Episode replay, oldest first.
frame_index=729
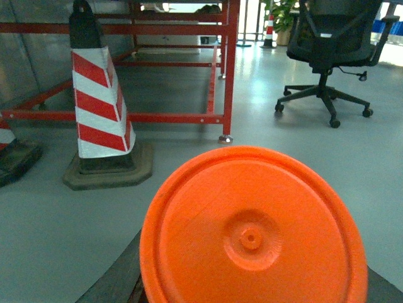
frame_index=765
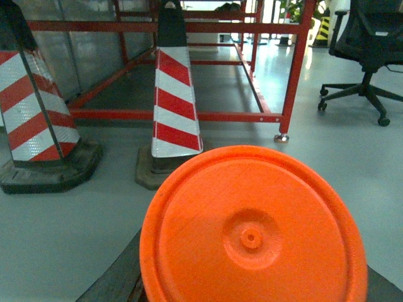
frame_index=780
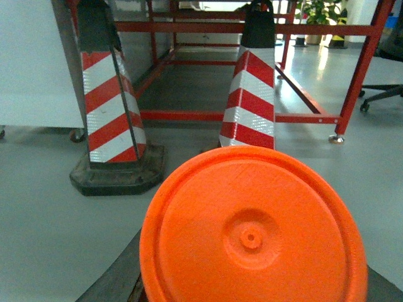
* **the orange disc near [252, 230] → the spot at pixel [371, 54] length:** 136.6 centimeters.
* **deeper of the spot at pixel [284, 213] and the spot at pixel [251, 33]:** The spot at pixel [251, 33].
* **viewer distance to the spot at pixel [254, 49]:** 86.4 centimeters.
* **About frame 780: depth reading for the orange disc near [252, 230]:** 6.4 centimeters.
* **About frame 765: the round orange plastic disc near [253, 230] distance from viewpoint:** 6.3 centimeters.
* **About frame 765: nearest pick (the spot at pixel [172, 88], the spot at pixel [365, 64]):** The spot at pixel [172, 88].
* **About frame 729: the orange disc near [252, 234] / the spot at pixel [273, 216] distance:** 0.7 centimeters.
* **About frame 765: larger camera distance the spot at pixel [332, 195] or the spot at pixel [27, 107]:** The spot at pixel [27, 107].
